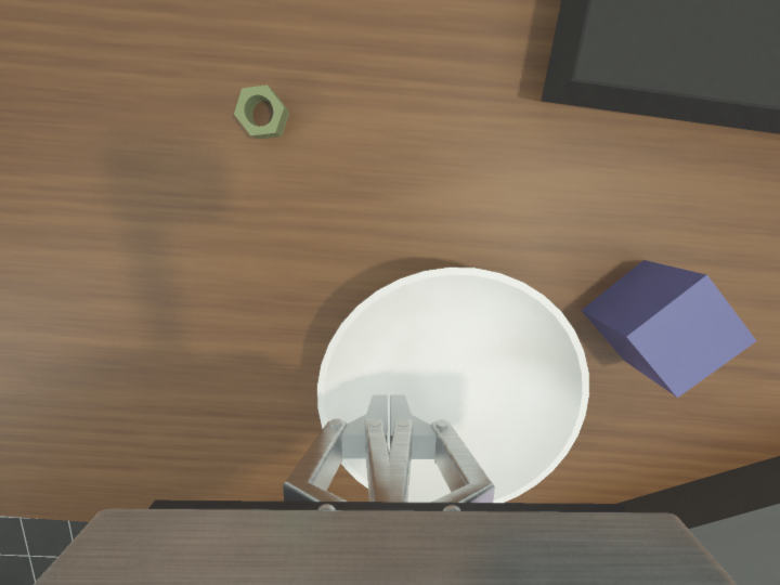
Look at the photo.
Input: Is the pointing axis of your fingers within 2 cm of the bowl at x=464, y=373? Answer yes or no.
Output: No
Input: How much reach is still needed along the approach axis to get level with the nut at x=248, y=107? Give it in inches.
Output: 1.2 in
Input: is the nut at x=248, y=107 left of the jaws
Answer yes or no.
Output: Yes
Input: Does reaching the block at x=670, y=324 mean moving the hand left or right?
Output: Right
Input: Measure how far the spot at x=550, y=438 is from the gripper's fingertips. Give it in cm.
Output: 8.2 cm
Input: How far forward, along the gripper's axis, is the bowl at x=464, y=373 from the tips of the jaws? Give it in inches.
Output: 1.1 in
